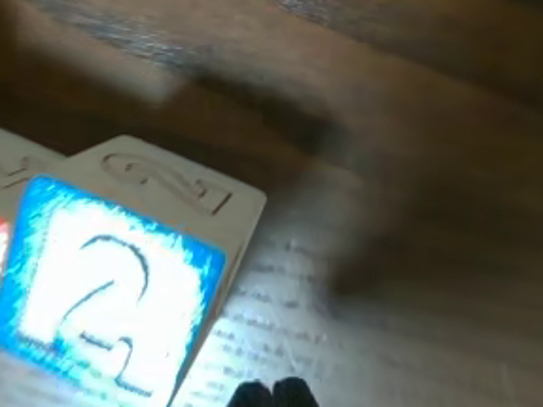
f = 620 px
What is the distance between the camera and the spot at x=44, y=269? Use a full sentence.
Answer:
In camera coordinates, the spot at x=44, y=269 has a depth of 8.6 centimetres.
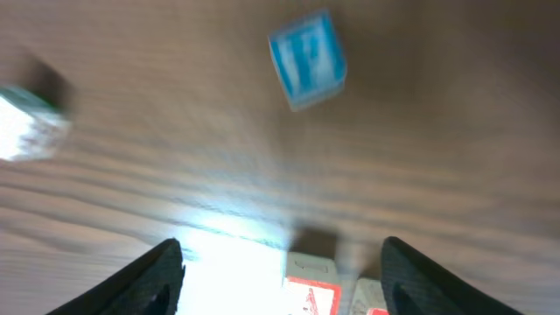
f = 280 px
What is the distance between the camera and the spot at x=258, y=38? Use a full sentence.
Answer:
In camera coordinates, the spot at x=258, y=38 has a depth of 16.7 centimetres.
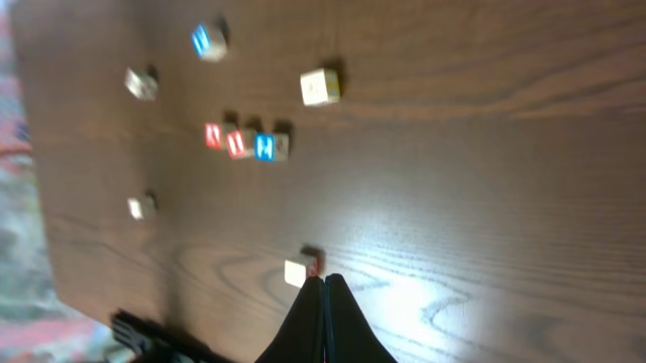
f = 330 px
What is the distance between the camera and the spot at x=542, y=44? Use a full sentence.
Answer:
In camera coordinates, the spot at x=542, y=44 has a depth of 26.7 centimetres.
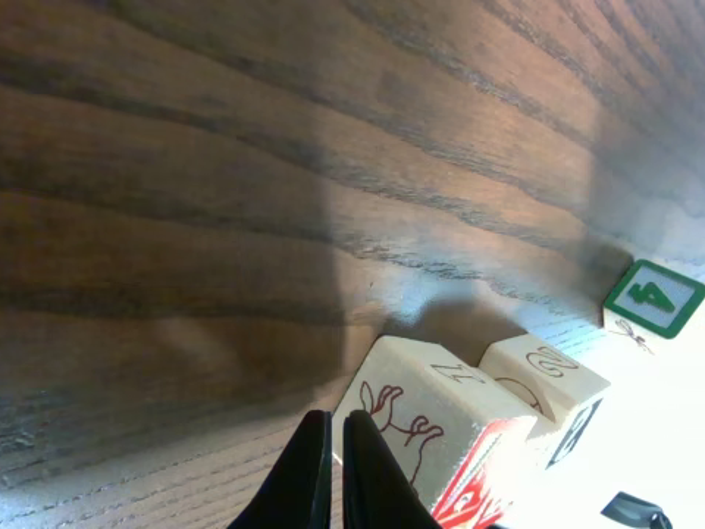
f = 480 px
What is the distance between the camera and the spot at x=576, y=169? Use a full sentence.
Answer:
In camera coordinates, the spot at x=576, y=169 has a depth of 13.8 centimetres.
